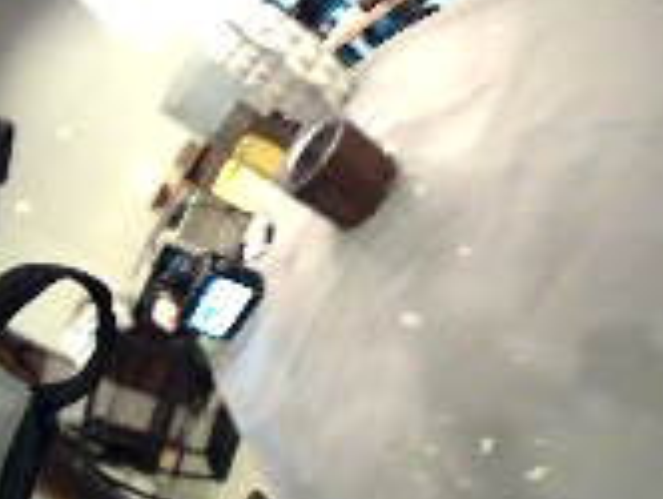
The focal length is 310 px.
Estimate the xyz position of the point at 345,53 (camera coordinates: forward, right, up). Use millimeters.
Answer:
(2141, 94, 1533)

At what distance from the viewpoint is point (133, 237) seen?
141.49 inches

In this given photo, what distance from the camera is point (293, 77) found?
2.116ft

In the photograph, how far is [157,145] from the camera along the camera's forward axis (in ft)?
11.41

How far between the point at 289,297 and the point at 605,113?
41.5 cm

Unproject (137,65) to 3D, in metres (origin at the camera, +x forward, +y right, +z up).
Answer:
(3.074, -2.453, 2.247)

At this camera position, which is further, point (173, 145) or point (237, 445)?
point (173, 145)

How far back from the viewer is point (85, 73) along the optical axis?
276.6cm

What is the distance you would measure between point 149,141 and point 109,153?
1.744 feet

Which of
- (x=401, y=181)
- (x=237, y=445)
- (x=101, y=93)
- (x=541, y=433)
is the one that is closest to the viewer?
(x=541, y=433)

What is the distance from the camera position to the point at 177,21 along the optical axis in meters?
3.08

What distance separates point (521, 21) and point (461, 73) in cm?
13.4

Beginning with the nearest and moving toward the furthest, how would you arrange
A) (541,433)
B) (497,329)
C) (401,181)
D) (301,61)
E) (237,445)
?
(541,433) → (497,329) → (401,181) → (301,61) → (237,445)

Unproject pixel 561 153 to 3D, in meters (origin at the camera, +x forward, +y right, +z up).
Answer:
(0.225, 0.205, 0.085)

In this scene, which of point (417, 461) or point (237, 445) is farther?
point (237, 445)

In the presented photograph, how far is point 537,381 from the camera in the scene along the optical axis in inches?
6.56

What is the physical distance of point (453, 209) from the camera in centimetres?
28.8

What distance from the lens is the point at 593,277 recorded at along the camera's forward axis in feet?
0.55

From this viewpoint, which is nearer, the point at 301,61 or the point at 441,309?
the point at 441,309

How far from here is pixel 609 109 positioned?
198mm

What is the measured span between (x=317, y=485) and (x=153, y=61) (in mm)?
4471

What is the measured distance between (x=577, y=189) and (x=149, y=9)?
4.68 m

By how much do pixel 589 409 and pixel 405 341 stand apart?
15.0cm
